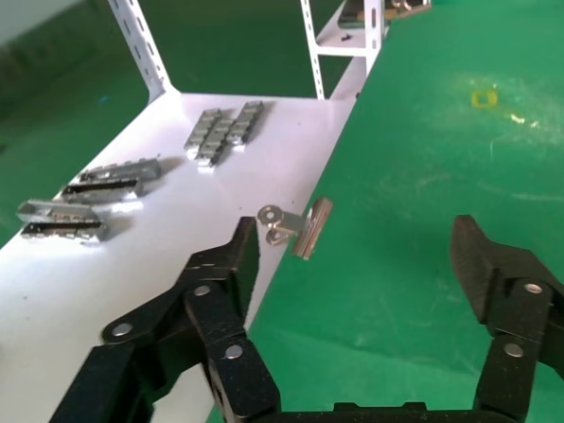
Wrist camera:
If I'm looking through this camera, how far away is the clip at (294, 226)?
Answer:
Measured from the camera, the clip at (294, 226) is 402 millimetres away.
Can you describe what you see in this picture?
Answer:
An open black gripper is over a white shelf with several shiny metal pieces on it, including a metal clip at its edge, next to a green surface.
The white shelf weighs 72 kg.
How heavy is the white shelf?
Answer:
72 kg
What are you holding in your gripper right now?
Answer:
Nothing, the gripper looks empty
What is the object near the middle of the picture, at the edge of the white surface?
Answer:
A metal bulldog clip
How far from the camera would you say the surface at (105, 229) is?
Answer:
The camera's distance to the surface at (105, 229) comes out to 606 millimetres.
